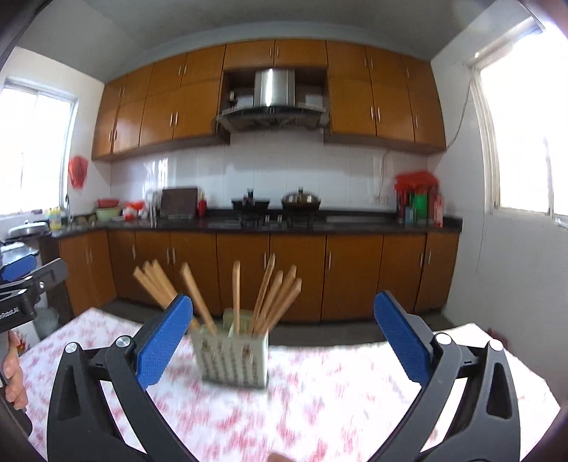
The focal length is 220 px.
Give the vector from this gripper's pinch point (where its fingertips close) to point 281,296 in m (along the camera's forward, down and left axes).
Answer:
(0.140, 0.047, 0.004)

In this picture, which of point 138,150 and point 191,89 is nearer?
point 191,89

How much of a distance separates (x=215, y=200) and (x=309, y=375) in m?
1.900

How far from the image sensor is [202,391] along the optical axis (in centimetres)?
31.0

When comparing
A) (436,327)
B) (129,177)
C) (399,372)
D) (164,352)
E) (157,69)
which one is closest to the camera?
(164,352)

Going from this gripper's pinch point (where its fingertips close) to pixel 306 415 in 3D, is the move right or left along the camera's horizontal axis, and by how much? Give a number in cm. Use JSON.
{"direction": "right", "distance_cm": 3.7}

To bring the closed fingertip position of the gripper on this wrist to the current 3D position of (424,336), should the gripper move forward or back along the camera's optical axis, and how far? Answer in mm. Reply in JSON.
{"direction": "back", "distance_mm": 63}

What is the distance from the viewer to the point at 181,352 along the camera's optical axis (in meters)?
0.416

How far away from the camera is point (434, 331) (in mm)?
1305

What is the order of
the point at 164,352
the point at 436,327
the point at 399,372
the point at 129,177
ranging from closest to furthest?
the point at 164,352 → the point at 399,372 → the point at 436,327 → the point at 129,177

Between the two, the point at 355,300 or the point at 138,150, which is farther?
the point at 138,150

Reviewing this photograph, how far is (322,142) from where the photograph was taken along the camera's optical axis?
6.305ft

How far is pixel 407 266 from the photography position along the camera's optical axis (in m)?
1.454

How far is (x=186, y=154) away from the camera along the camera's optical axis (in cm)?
200.1

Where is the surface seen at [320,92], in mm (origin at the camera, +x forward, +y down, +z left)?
(1843, -1365, -365)

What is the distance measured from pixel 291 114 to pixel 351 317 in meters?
1.621

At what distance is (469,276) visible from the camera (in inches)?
48.89

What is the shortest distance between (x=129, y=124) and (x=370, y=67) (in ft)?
7.680

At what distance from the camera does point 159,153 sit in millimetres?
2008

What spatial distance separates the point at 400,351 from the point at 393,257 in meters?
1.574

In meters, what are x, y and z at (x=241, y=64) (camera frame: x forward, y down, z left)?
(1.480, -1.447, 0.365)

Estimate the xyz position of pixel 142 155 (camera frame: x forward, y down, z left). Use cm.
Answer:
(198.3, -84.0, 157.9)

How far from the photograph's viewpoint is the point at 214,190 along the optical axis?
202.7 cm

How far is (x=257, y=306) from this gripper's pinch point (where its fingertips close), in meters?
0.170

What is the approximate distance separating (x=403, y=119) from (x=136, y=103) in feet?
8.276

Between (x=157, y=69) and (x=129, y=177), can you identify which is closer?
(x=157, y=69)

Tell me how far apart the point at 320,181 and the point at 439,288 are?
1.444 m
